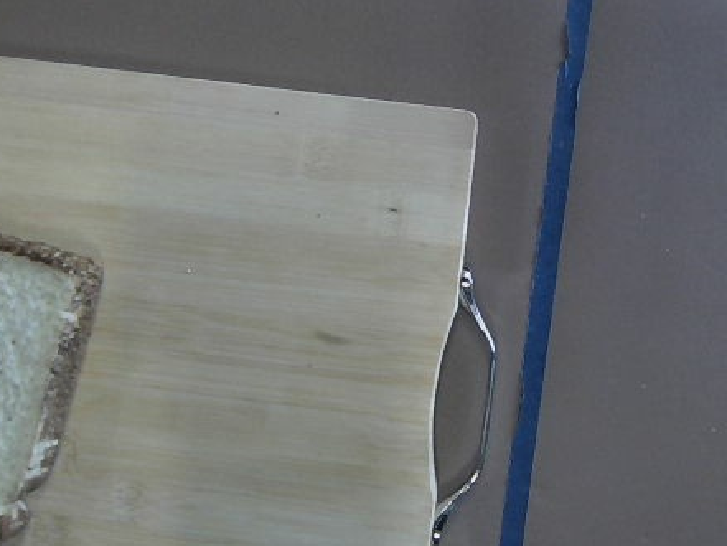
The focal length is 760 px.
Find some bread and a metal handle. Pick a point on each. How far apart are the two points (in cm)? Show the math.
Bread: pixel (23, 297), depth ≈ 31.4 cm
Metal handle: pixel (467, 301), depth ≈ 32.2 cm
Gap across the image ≈ 18.3 cm
Depth gap = 32.2 - 31.4 = 0.8 cm
Straight-line distance = sqrt(gap across the image^2 + depth gap^2) = sqrt(18.3^2 + 0.8^2) = 18.3 cm
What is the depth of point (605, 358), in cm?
32.5
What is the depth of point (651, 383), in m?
0.325
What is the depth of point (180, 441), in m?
0.317
